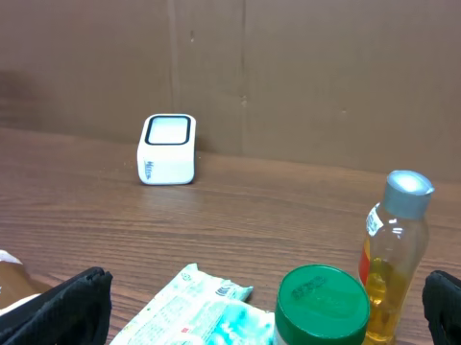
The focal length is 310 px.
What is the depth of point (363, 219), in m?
0.46
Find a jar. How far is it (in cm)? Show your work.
Pixel: (323, 302)
Edges: (277, 304), (369, 304)
Apparent span = 369 - 277 = 92 px
Actual span ≈ 6.1 cm
Distance = focal length * actual span / apparent span = 310 * 6.1 / 92 = 20.6 cm
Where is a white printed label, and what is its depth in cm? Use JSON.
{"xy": [375, 223], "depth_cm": 22.9}
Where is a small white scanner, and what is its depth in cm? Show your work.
Pixel: (165, 151)
Edges: (137, 149), (194, 149)
Apparent span = 194 - 137 = 57 px
Actual span ≈ 8.9 cm
Distance = focal length * actual span / apparent span = 310 * 8.9 / 57 = 48.4 cm
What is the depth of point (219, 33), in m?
0.56
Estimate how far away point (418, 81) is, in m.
0.53
